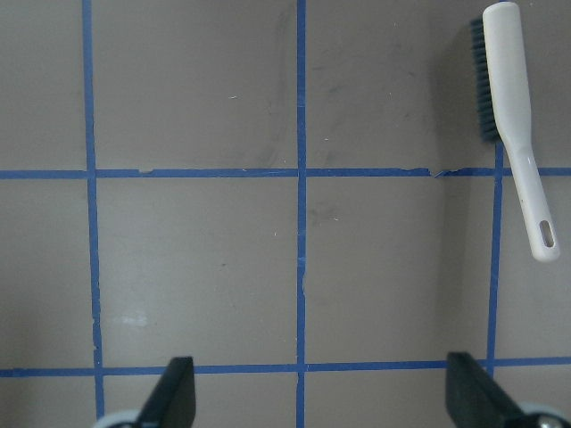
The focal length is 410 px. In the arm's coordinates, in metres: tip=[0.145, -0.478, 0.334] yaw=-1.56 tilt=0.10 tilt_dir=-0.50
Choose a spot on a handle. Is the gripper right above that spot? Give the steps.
Handle: pixel (544, 241)
Spot straight below the gripper: (286, 258)
Offset right in the picture ≈ 0.261 m
Offset up in the picture ≈ 0.020 m
Picture right, in the arm's axes = (cos(yaw), sin(yaw)) = (cos(-1.56), sin(-1.56)) = (0.011, -1.000)
Picture up, in the arm's axes = (-sin(yaw), cos(yaw)) = (1.000, 0.011)
Move = offset right × picture right + offset up × picture up = 0.261 × (0.011, -1.000) + 0.020 × (1.000, 0.011) = (0.023, -0.261) m
Goal = tip + move = (0.145, -0.478) + (0.023, -0.261) = (0.168, -0.739) m
Distance to move = √(0.023² + (-0.261)²) = 0.262 m
Lined up (within 0.02 m)? 0.262 ≥ 0.02, so no
